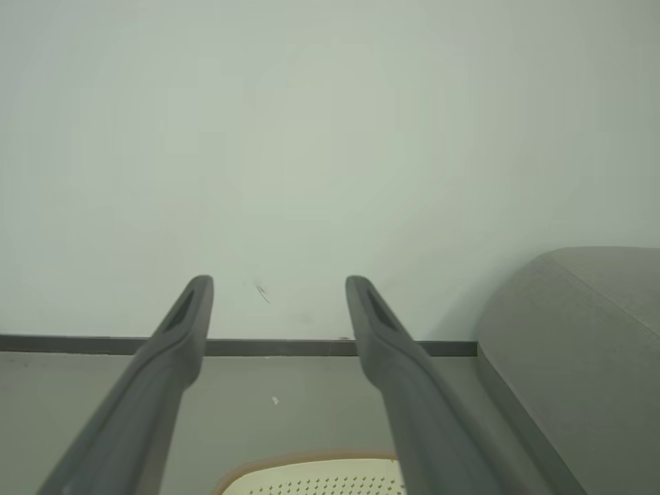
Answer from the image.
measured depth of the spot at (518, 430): 67.4 cm
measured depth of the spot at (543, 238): 69.1 cm
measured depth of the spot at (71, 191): 50.3 cm
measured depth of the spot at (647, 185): 65.8 cm
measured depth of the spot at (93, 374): 62.9 cm
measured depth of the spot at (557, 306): 55.8 cm
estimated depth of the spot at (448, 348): 82.3 cm
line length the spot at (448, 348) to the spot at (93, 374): 77.1 cm
